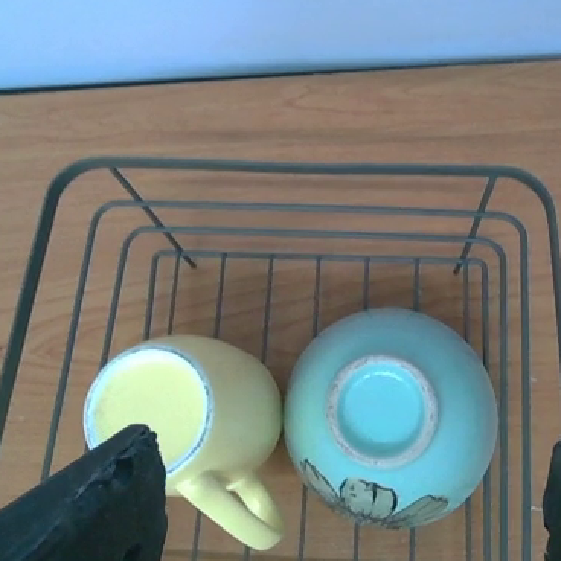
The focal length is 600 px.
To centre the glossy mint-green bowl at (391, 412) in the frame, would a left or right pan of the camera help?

Right

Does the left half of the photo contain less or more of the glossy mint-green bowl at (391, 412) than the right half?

Less

